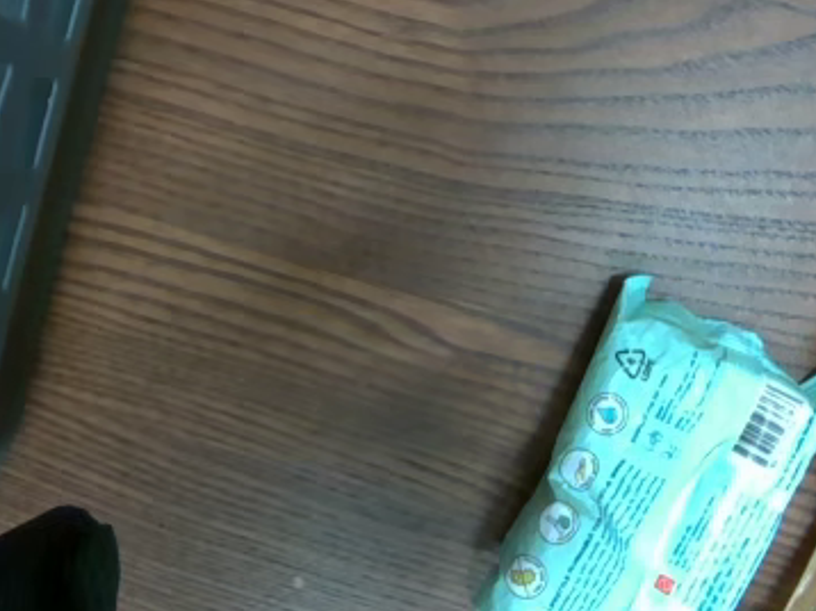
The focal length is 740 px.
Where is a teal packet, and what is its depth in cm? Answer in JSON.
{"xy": [637, 541], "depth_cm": 22.8}
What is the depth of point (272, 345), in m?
0.257
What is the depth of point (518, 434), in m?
0.253
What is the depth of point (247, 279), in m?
0.255
